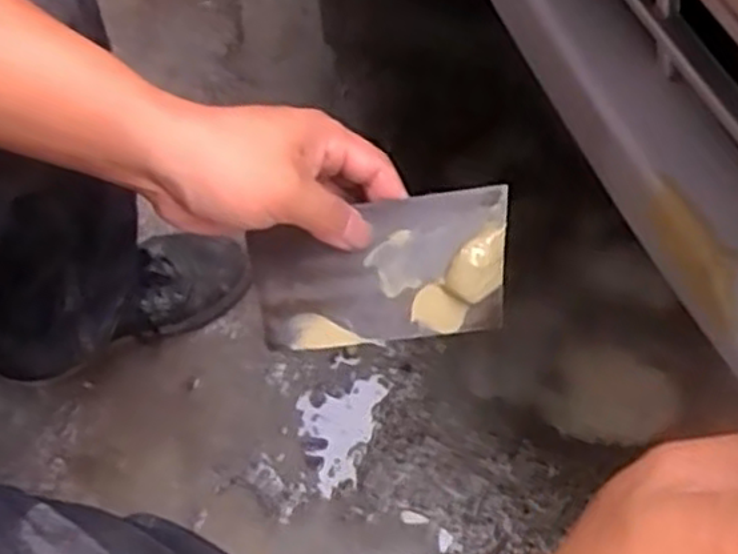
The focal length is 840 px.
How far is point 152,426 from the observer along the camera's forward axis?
795 millimetres

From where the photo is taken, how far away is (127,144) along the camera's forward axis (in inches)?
15.33

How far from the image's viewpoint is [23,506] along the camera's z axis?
44.5cm

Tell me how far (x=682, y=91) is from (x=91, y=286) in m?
0.49

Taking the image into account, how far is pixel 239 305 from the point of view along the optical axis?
2.760 feet

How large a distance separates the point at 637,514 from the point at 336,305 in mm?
238

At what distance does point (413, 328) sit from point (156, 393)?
439 mm

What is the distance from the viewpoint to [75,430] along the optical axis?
79.2cm

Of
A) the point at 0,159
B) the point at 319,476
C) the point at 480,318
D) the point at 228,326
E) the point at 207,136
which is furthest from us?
the point at 228,326

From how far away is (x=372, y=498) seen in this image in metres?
0.75

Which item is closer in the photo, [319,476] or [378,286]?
[378,286]

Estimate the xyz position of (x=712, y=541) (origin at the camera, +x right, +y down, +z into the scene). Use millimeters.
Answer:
(89, 69, 218)

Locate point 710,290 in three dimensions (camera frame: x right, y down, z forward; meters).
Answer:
(0.146, 0.006, 0.357)

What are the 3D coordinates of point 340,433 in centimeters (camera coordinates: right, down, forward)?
(-2.6, 14.2, 76.7)

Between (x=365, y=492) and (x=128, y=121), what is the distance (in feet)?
1.51

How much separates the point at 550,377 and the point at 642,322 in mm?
108

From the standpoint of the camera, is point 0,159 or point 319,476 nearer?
point 0,159

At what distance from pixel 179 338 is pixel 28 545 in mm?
413

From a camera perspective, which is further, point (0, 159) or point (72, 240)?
point (72, 240)

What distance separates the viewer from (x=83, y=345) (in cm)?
72.0

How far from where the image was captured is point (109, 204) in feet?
1.98

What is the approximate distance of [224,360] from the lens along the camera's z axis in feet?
2.69

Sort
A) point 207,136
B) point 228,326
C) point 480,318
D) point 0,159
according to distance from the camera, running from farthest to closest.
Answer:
point 228,326, point 0,159, point 480,318, point 207,136
